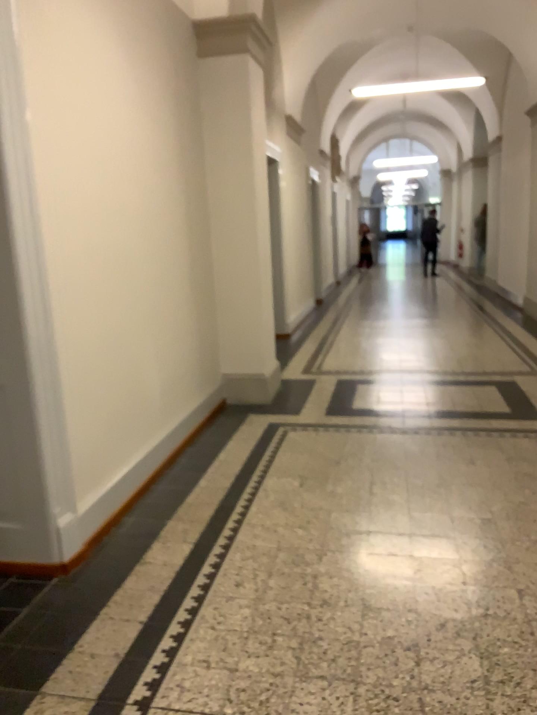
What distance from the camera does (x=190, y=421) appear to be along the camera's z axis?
14.2 ft

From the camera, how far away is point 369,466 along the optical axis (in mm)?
3668

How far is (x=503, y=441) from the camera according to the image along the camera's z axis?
3.98 m

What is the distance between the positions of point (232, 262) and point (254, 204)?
1.67 feet

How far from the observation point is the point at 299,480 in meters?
3.52

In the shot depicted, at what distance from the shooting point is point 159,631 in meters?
2.22

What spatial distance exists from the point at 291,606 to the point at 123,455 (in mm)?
1390

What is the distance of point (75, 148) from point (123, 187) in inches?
20.7

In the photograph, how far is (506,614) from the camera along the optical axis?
2.24m

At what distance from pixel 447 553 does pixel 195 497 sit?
138 cm

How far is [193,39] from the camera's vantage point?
4.68 meters

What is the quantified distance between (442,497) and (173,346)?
6.53 feet

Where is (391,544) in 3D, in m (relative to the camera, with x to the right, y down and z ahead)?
(0.56, 0.86, 2.75)

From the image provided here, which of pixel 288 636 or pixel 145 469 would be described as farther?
pixel 145 469

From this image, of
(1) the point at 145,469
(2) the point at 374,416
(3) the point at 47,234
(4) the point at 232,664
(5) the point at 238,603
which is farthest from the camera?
(2) the point at 374,416

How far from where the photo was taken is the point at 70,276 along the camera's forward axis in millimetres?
2770

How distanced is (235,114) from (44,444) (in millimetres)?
3199

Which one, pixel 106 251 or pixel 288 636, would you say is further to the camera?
pixel 106 251

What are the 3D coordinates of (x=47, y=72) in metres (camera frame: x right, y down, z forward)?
(-0.96, -1.23, 2.62)

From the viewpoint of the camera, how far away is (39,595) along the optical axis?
2459 mm

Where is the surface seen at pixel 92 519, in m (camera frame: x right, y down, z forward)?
(-0.86, 0.80, 2.93)

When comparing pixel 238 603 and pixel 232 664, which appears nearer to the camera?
pixel 232 664

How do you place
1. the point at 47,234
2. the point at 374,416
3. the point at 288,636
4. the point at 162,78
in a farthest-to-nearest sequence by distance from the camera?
the point at 374,416 > the point at 162,78 > the point at 47,234 > the point at 288,636
